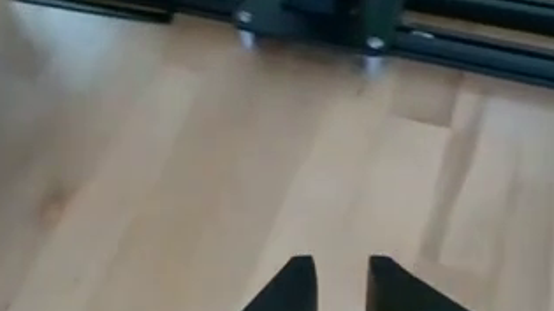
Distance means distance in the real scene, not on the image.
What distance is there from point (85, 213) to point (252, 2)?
213 mm

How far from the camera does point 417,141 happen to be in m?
0.41

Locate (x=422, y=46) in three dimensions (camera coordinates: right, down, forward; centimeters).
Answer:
(11.2, -8.3, 44.2)

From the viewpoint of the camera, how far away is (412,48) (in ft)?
1.46

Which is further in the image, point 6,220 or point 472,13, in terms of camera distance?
point 472,13

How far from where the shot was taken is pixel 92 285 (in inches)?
14.32

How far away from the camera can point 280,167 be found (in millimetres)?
405

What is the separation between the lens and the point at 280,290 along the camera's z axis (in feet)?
0.29

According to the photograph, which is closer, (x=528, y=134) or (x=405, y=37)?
(x=528, y=134)

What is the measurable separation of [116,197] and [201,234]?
0.07m

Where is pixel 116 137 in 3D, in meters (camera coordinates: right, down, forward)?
(-0.121, -0.013, 0.435)

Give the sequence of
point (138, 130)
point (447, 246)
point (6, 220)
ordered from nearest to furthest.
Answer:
point (447, 246)
point (6, 220)
point (138, 130)

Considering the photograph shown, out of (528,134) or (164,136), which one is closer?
(528,134)

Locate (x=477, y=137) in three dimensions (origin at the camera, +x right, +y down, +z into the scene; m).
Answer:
(0.143, -0.012, 0.404)

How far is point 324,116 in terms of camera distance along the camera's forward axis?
1.404ft

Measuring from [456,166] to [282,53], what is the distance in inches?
6.65

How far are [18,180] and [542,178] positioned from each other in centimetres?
37.0

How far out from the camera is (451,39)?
439 mm

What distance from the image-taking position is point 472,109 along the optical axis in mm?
418

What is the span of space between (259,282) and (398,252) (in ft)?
0.29

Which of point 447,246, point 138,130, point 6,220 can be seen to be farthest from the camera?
point 138,130

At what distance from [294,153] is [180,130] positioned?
9.0 centimetres

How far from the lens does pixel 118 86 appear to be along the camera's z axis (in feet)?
1.53
